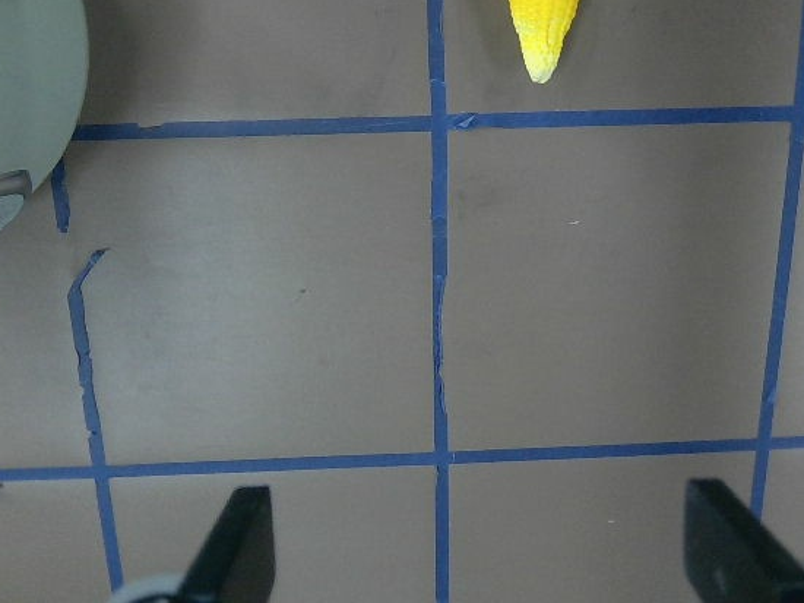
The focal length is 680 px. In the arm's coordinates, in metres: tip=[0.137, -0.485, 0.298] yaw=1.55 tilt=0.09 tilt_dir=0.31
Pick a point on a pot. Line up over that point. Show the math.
Pot: at (19, 21)
Spot straight below the gripper: (430, 260)
Offset right in the image ≈ -0.197 m
Offset up in the image ≈ 0.140 m
Image right, in the arm's axes = (cos(yaw), sin(yaw)) = (cos(1.55), sin(1.55)) = (0.021, 1.000)
Image up, in the arm's axes = (-sin(yaw), cos(yaw)) = (-1.000, 0.021)
Move = offset right × image right + offset up × image up = -0.197 × (0.021, 1.000) + 0.140 × (-1.000, 0.021) = (-0.144, -0.194) m
Goal = tip + move = (0.137, -0.485) + (-0.144, -0.194) = (-0.007, -0.679) m
Distance to move = √((-0.144)² + (-0.194)²) = 0.242 m
Lined up before the move (within 0.02 m)? 0.242 ≥ 0.02, so no
